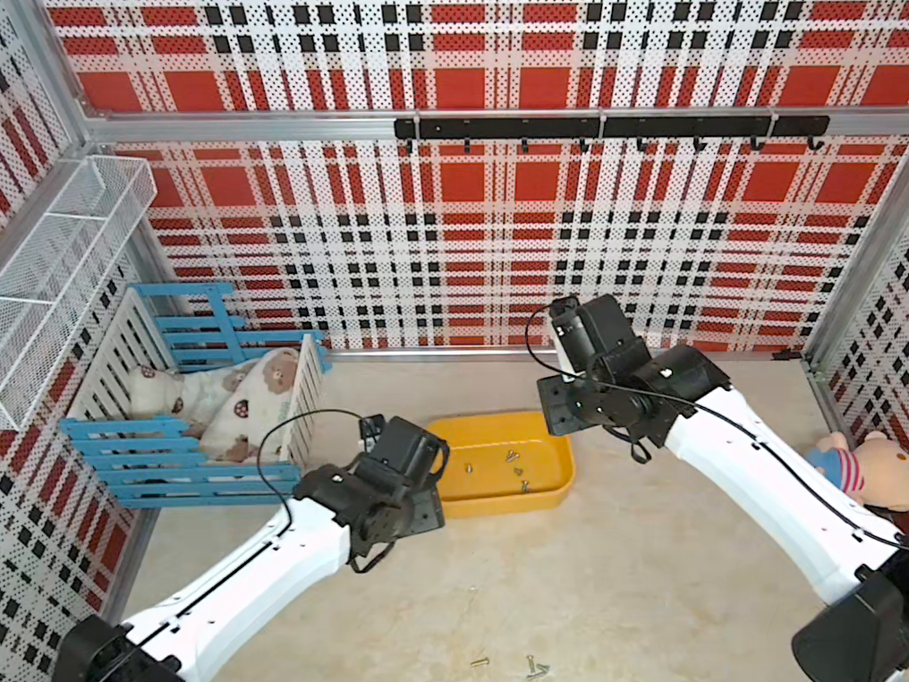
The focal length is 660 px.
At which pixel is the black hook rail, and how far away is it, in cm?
(757, 127), 90.5 cm
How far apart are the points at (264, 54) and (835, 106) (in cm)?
78.2
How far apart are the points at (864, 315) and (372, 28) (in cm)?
91.9
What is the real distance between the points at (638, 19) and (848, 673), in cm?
77.7
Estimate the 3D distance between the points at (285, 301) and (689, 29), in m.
0.78
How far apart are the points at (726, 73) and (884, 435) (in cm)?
61.0
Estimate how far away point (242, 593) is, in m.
0.49
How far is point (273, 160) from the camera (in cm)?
97.9
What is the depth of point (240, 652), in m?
0.49
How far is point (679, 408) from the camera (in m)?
0.54
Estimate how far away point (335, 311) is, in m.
1.23
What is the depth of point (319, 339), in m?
1.28
